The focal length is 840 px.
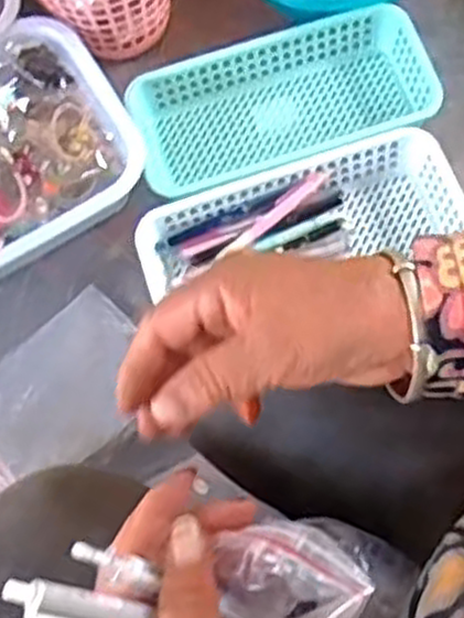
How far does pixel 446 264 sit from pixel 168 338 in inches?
4.64

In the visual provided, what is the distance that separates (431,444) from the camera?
0.422 meters

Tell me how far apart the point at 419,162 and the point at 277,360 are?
1.442 ft

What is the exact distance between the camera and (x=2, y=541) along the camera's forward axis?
0.393 metres

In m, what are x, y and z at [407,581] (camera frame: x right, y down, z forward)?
(0.083, 0.129, 0.394)

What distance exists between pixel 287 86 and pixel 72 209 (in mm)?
241

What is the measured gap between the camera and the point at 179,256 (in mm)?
726

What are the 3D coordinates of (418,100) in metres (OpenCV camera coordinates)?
(0.170, -0.189, 0.757)

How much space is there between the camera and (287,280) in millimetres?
324

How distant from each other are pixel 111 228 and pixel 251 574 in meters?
0.478

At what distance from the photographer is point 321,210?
2.395 feet

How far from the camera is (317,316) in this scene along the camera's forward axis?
0.319m

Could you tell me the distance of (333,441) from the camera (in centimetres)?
43.3

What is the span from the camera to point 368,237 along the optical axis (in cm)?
72.7

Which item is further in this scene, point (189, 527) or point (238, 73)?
point (238, 73)

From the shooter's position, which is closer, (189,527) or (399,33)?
(189,527)

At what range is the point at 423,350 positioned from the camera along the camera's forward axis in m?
0.326

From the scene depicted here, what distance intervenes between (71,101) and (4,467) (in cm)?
32.0

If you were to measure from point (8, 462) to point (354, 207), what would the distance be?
0.363m

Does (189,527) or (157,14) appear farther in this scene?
(157,14)

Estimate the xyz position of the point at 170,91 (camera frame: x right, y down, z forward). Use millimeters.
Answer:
(-57, -201, 775)
